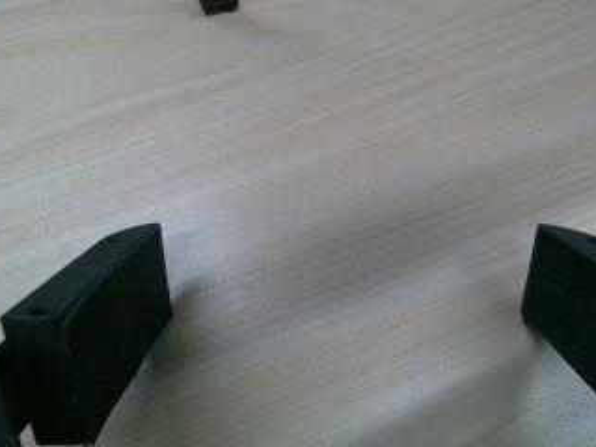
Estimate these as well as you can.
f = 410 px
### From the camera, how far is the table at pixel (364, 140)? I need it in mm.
155 mm.

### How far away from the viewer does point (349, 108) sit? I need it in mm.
163 mm.

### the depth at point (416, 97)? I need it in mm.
165 mm.

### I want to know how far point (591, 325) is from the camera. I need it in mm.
76 mm.

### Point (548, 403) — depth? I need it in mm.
110 mm.

